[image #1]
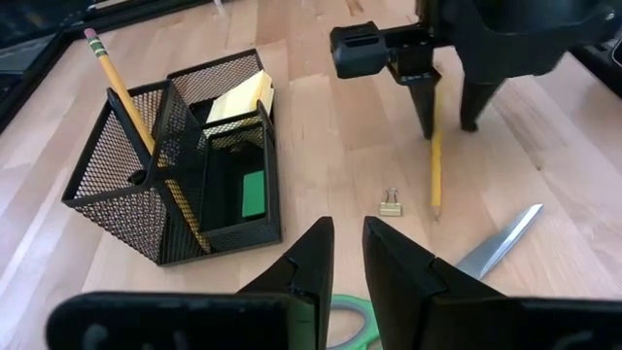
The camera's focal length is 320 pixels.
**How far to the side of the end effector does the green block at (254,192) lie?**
2.4 inches to the left.

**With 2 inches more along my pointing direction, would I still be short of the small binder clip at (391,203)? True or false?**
True.

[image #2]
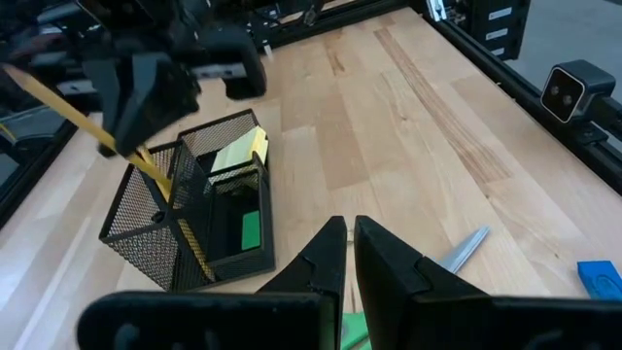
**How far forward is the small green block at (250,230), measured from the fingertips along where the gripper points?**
~7.1 inches.

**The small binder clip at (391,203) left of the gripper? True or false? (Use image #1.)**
False.

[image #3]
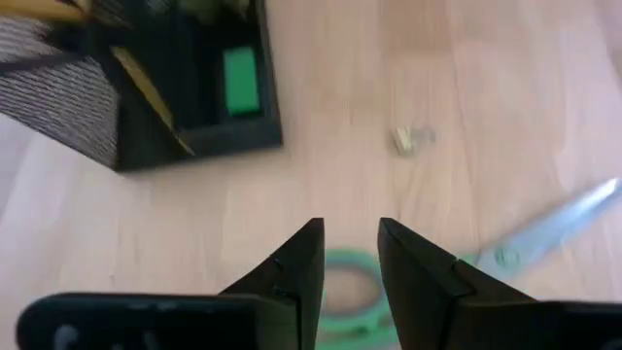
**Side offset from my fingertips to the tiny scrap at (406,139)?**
1.8 inches to the right.

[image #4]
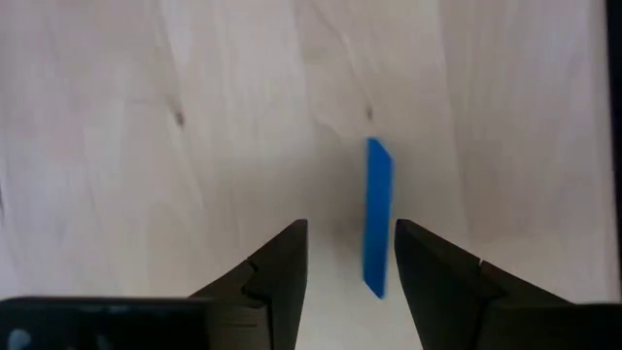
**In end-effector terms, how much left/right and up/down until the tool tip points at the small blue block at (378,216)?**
0.5 inches to the right / 0.2 inches up.

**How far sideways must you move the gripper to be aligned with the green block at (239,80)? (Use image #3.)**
2.3 inches to the left.

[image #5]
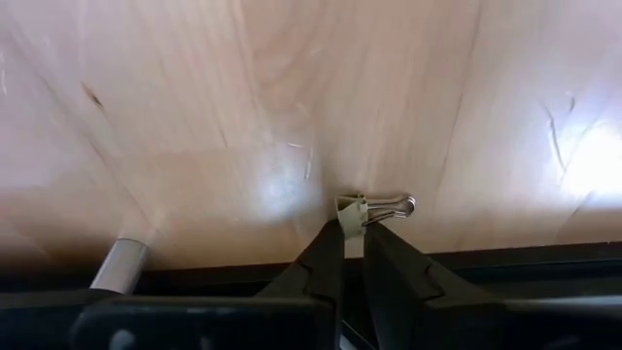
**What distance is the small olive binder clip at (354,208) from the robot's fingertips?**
~0.6 inches.

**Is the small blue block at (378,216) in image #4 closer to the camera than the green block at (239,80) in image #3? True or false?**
True.

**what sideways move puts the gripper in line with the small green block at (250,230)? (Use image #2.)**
2.9 inches to the left.

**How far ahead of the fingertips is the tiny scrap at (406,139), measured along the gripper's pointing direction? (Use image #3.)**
~3.5 inches.

